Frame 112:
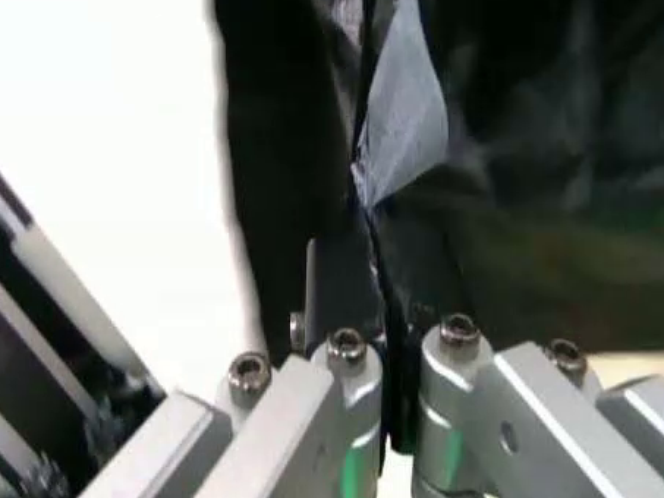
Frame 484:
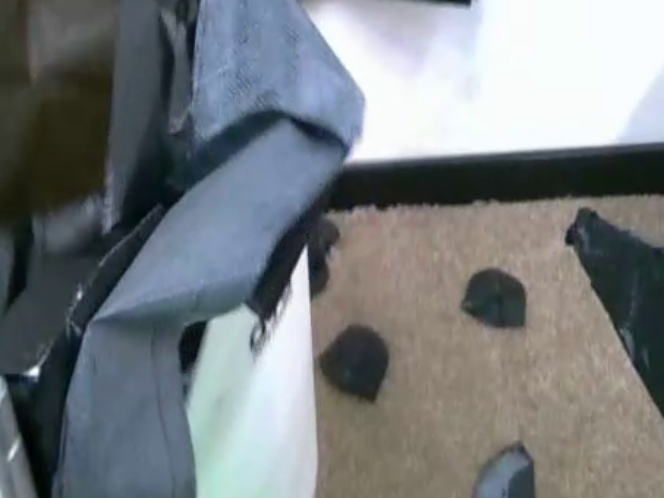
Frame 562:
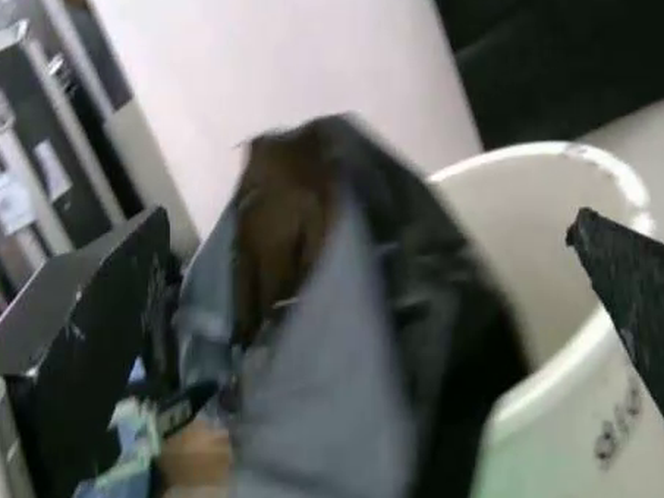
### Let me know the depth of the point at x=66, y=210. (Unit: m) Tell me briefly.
Somewhere near 1.193m.

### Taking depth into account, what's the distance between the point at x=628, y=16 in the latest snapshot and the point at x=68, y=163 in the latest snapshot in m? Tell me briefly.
About 1.229m apart.

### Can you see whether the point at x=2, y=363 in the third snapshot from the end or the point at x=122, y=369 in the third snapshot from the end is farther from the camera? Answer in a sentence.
The point at x=122, y=369 in the third snapshot from the end is the more distant one.

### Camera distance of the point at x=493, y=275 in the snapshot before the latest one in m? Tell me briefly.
Maybe 0.528m.

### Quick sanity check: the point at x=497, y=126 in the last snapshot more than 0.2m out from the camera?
yes

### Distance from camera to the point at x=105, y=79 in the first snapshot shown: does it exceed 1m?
no

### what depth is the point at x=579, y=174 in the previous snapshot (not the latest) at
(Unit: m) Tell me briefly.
About 0.569m from the camera.

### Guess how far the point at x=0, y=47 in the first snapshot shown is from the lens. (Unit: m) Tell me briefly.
0.577m or so.

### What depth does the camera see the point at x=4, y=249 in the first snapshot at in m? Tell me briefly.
Its depth is about 1.169m.

